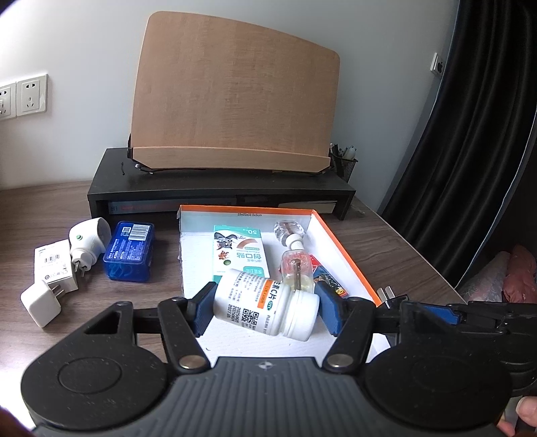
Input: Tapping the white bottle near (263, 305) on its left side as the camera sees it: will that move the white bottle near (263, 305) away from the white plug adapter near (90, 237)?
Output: Yes
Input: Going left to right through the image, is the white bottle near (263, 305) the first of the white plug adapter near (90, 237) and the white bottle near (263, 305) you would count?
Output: No
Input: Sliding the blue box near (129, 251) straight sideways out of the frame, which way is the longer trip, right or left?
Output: Right
